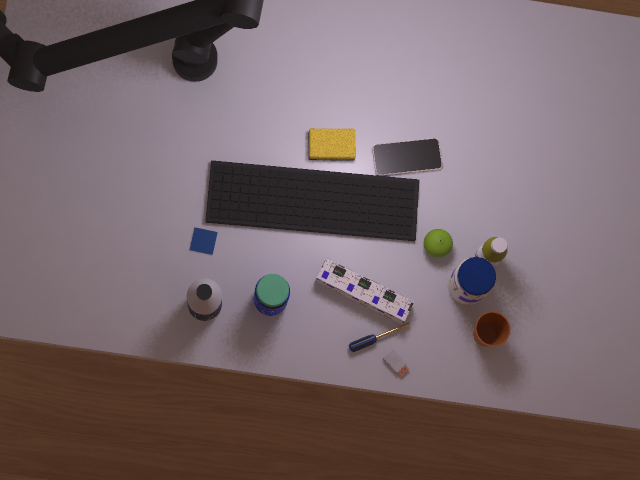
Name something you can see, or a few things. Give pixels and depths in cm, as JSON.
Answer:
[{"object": "keyboard", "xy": [312, 200], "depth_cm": 283.4}, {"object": "screwdriver", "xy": [371, 339], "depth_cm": 278.2}]

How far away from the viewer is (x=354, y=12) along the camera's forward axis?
294.2cm

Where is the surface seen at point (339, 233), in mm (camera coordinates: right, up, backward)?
(40, 13, -2829)

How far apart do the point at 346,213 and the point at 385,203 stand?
0.276 ft

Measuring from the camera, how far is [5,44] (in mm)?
2656

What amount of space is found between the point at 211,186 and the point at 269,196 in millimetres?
121

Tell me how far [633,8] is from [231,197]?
146.3 cm

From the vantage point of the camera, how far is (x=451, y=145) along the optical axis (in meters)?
2.90

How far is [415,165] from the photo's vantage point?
287.4 cm

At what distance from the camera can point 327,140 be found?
9.364ft

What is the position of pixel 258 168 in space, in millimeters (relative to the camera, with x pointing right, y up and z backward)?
(-127, 148, -2842)

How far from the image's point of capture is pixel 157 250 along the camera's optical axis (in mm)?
2806

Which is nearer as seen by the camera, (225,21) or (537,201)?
(225,21)

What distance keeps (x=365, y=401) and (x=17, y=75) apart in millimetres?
1292

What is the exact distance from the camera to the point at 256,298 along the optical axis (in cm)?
270.3

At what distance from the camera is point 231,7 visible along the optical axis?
248.3 cm

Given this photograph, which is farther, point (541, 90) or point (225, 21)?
point (541, 90)

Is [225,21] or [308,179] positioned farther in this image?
[308,179]
